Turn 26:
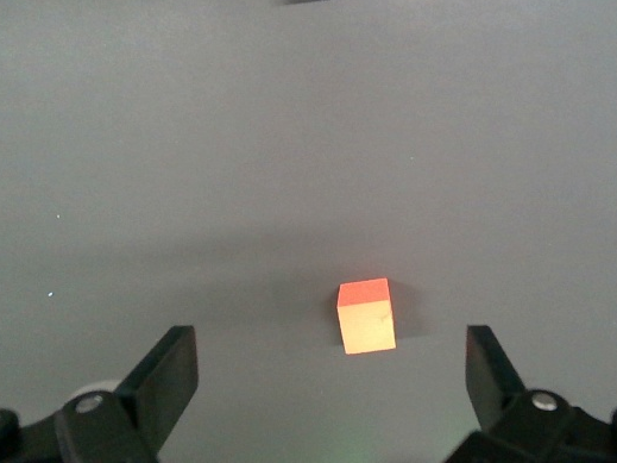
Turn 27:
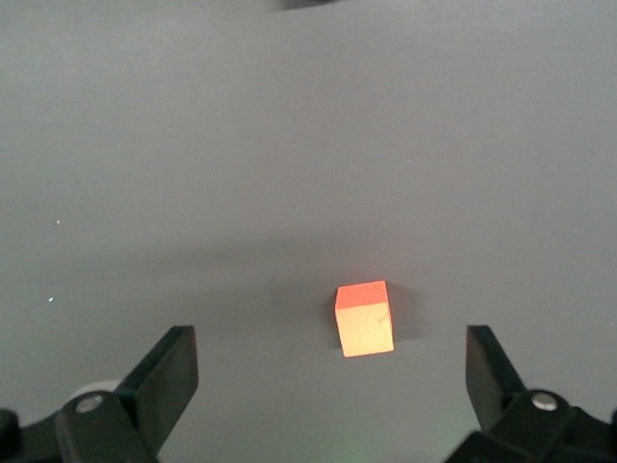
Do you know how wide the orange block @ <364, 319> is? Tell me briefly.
About 2.5 inches, judging by the image.
